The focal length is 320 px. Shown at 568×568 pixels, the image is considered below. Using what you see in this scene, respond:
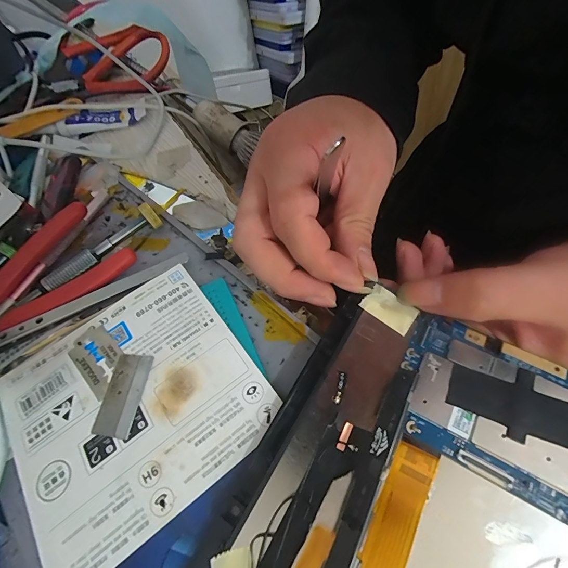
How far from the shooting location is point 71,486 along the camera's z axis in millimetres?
143

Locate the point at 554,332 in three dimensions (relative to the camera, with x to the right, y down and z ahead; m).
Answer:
(0.118, 0.021, 0.141)

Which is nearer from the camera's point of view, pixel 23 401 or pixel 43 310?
pixel 23 401

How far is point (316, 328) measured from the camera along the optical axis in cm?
17.8

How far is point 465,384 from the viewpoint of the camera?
0.449ft

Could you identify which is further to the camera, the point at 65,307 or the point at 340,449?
the point at 65,307

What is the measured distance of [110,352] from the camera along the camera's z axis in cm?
17.2

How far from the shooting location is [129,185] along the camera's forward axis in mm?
256

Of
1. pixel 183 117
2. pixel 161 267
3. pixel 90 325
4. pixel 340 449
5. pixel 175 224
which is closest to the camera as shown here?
pixel 340 449

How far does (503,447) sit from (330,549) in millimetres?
76

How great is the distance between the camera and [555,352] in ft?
0.465

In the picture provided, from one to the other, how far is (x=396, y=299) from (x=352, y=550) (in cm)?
10.3

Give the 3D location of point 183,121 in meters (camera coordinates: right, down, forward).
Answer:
(-0.105, -0.170, 0.336)

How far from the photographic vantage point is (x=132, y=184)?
25.7 cm

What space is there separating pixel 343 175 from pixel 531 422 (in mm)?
136

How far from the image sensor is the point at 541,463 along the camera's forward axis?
12.2 cm

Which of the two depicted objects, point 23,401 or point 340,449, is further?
point 23,401

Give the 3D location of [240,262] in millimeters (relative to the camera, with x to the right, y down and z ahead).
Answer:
(-28, -14, 209)

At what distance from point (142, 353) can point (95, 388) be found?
2.7 cm

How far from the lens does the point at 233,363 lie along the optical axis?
16.3 cm

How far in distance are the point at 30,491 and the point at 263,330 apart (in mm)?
127

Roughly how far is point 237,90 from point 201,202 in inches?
26.23

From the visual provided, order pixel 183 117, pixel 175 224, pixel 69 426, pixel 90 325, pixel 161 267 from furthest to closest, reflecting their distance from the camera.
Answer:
pixel 183 117 > pixel 175 224 > pixel 161 267 > pixel 90 325 > pixel 69 426
